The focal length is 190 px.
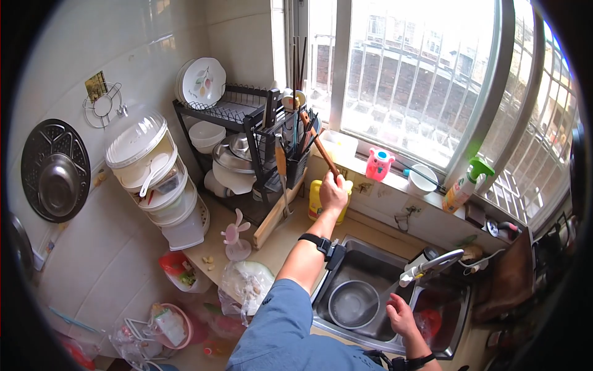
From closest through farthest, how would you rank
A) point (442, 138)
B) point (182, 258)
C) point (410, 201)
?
point (410, 201) → point (182, 258) → point (442, 138)

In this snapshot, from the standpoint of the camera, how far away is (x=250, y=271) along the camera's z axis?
1.977ft

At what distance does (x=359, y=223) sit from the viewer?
0.752 m

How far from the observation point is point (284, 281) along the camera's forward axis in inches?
12.71

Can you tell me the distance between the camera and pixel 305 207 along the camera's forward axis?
0.829 meters

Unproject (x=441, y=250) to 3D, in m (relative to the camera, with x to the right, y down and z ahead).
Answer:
(0.649, 0.348, 0.613)

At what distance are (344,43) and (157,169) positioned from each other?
67.6 cm

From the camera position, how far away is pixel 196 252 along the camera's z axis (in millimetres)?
669

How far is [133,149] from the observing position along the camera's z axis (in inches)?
14.92

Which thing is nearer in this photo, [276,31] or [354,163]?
[276,31]

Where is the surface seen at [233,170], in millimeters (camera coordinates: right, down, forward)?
(-201, -8, 586)

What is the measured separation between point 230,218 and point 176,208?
0.947 feet

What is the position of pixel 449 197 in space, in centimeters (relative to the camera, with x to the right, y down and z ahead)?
(51.1, 8.3, 47.9)

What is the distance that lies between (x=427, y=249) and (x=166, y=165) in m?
0.846

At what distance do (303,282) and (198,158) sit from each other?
71.1 centimetres

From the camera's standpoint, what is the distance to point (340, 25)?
17.22 inches

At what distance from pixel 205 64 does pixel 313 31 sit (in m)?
0.779

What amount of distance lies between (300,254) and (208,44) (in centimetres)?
81.8

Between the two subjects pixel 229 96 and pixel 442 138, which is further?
pixel 442 138

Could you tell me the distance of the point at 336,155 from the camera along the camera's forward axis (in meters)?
0.677

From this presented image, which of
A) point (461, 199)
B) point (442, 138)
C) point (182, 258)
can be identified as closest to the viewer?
point (461, 199)

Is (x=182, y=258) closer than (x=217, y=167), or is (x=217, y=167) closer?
(x=217, y=167)

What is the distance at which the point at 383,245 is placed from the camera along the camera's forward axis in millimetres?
690
